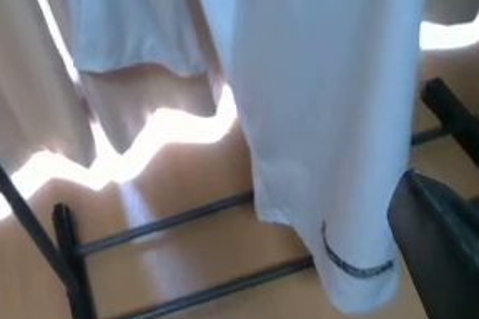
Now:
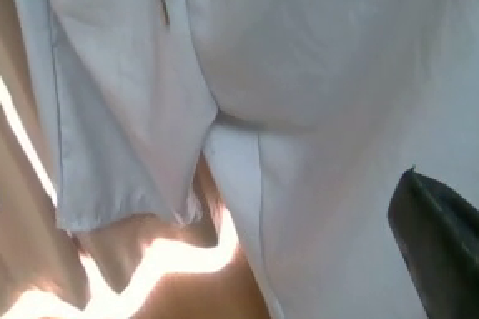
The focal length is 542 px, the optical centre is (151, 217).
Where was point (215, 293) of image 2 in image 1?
[210, 161]
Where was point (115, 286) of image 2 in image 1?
[118, 146]
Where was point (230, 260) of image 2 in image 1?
[227, 131]
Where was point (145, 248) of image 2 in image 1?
[148, 115]
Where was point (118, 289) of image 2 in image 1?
[121, 150]
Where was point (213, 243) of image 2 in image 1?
[212, 113]
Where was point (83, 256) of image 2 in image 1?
[91, 119]
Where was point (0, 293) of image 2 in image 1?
[14, 150]
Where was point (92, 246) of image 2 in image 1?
[99, 104]
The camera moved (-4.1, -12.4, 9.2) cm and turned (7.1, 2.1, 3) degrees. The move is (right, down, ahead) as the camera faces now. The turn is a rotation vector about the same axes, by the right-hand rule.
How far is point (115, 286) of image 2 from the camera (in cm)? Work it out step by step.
Match in image 1: (118, 146)
Lens distortion: small
Corrected for the turn = (118, 146) rotated by (-7.1, -2.1, -3) degrees = (96, 216)
Parallax in y = 216 − 286 = -70 px
Pixels from centre = 216 − 217 = -1 px
Depth = (focal length × move down − pixels from centre × move ahead) / parallax = (542 × (-12.4) − (-1) × 9.2) / (-70) = (-6720.8 − (-9.2)) / (-70) = -6711.6 / (-70) = 95.9 cm
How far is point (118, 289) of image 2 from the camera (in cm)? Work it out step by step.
Match in image 1: (121, 150)
Lens distortion: small
Corrected for the turn = (121, 150) rotated by (-7.1, -2.1, -3) degrees = (100, 220)
Parallax in y = 220 − 289 = -69 px
Pixels from centre = 220 − 217 = 3 px
Depth = (focal length × move down − pixels from centre × move ahead) / parallax = (542 × (-12.4) − 3 × 9.2) / (-69) = (-6720.8 − 27.6) / (-69) = -6748.4 / (-69) = 97.8 cm
